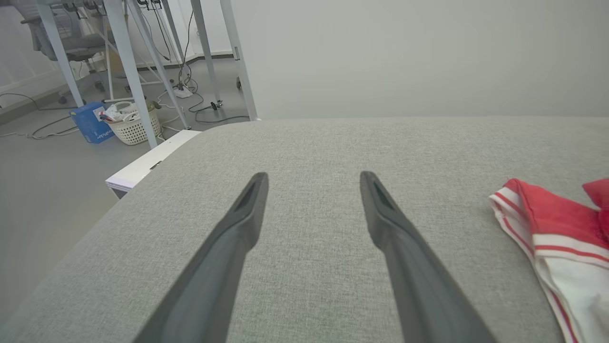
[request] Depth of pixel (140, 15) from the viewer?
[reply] It's 105.9 cm away.
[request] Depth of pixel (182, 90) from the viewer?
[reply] It's 187.6 cm away.
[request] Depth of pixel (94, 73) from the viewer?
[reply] It's 216.4 cm away.
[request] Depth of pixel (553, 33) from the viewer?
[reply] It's 45.3 cm away.
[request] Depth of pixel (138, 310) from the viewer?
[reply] It's 18.7 cm away.
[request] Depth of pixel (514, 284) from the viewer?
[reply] It's 16.5 cm away.
